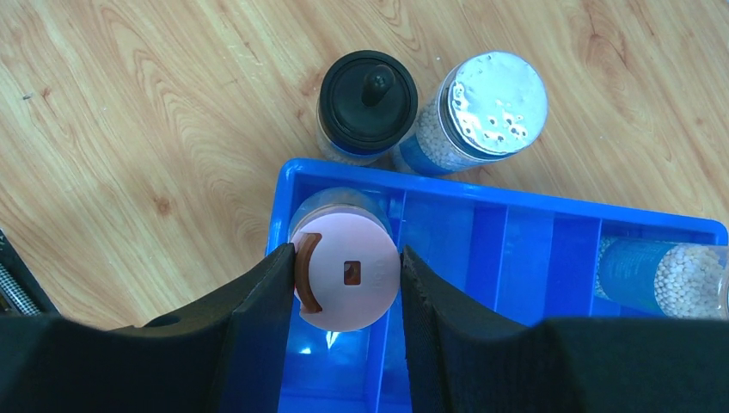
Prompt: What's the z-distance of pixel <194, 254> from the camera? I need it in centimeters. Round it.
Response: 32cm

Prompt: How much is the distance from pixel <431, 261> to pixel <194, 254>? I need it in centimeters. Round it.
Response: 21cm

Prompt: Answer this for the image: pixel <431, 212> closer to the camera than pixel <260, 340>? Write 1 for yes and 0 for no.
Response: 0

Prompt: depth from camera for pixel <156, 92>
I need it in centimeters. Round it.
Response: 31cm

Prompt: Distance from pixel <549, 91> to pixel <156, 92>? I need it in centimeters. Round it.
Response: 36cm

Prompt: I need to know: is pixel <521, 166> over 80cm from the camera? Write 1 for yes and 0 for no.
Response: 0

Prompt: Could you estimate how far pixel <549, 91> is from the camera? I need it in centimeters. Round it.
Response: 36cm

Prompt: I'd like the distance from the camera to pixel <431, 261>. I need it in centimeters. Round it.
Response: 34cm

